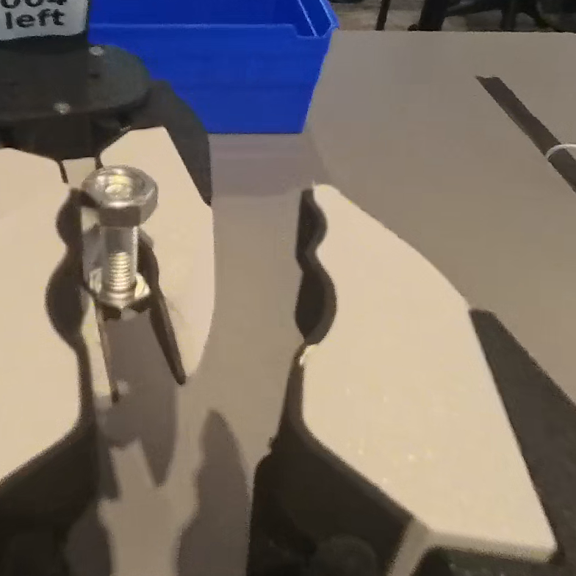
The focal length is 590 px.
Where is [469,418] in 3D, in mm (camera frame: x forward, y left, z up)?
(81, -21, -15)

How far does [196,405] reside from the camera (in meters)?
0.32

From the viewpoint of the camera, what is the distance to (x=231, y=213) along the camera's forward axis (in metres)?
0.44

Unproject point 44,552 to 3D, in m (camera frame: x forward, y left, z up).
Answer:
(0.058, 0.025, -0.026)

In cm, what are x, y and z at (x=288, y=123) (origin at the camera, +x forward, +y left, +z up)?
(51.0, 0.5, 14.6)

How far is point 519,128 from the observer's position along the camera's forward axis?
57.2 cm

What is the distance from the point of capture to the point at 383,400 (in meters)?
0.08

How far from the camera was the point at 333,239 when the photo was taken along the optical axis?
110 mm

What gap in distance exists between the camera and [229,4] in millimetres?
595

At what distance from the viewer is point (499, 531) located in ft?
0.23

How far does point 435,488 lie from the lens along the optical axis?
0.236ft

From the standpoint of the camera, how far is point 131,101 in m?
0.20
